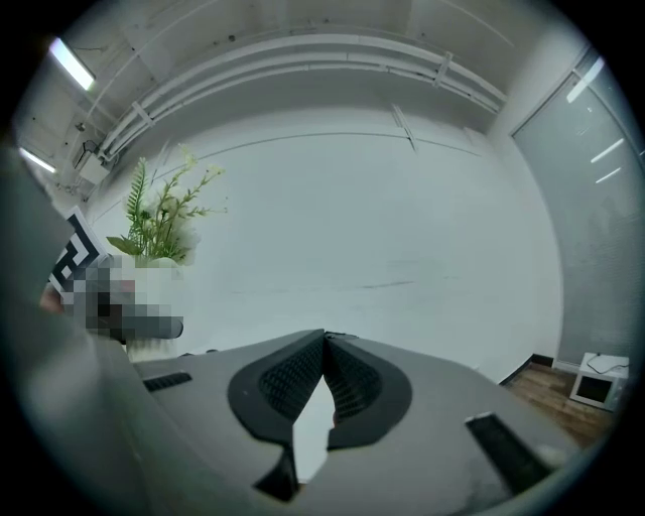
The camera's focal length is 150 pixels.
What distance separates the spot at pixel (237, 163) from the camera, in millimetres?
1100 millimetres
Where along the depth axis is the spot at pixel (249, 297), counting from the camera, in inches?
34.0 inches
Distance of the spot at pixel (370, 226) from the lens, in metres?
0.957 metres
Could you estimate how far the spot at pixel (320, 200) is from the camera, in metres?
1.001 metres
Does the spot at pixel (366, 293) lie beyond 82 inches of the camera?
No
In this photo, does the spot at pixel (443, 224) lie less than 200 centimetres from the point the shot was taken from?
Yes
